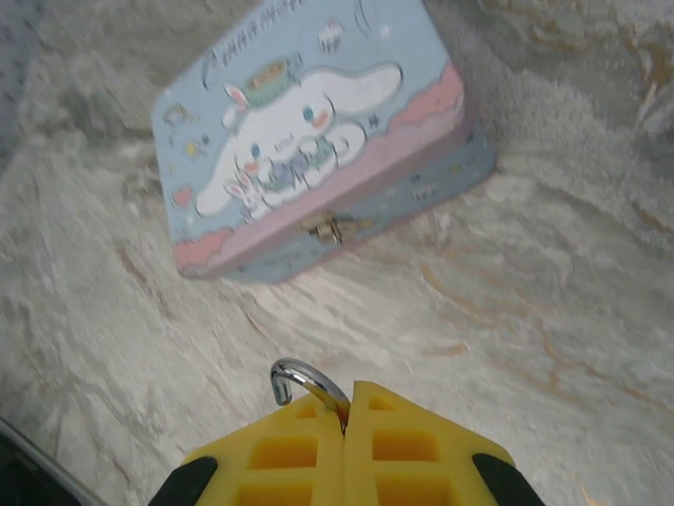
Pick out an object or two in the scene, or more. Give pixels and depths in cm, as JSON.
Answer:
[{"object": "tin", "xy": [305, 137], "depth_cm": 19.5}]

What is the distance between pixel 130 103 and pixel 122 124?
0.075ft

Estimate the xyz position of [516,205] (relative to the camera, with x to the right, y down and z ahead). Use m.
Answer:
(0.093, -0.025, 0.213)

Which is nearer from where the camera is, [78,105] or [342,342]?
[342,342]

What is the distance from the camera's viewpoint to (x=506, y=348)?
0.674ft

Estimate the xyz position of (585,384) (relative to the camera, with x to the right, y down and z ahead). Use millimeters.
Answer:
(113, 60, 186)

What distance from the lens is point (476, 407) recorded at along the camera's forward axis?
0.208 m

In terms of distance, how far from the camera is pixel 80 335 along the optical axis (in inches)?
15.86

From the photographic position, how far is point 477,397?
0.209m

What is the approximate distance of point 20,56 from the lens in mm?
619

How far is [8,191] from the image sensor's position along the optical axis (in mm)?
541

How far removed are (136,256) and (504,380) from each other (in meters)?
0.324

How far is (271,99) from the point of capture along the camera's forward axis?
0.210 m

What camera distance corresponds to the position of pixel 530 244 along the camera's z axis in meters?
0.207

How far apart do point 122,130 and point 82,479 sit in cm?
33.4

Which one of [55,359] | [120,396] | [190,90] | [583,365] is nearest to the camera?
[583,365]

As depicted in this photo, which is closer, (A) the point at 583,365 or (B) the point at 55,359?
(A) the point at 583,365

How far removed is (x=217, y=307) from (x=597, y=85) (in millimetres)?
276
